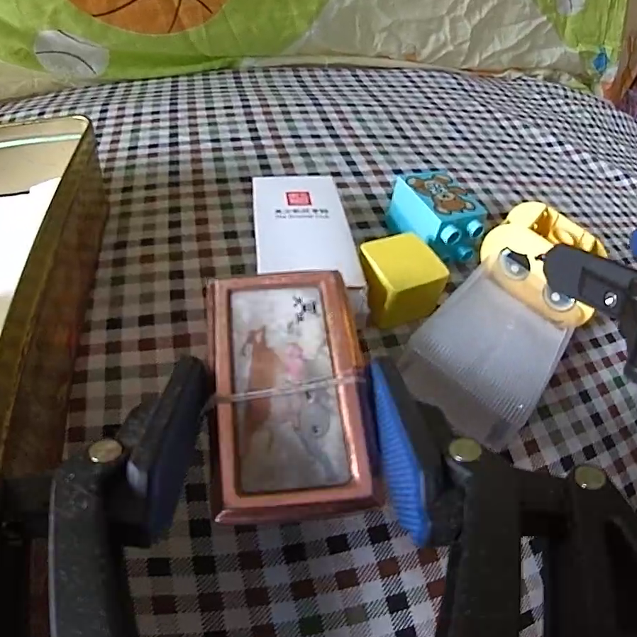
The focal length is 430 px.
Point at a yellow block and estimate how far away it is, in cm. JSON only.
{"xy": [406, 277], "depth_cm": 16.7}
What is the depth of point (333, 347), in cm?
11.7
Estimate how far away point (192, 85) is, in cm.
35.2
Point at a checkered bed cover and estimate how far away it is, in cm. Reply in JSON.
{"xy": [311, 606], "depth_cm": 9.7}
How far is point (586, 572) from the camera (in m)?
0.041
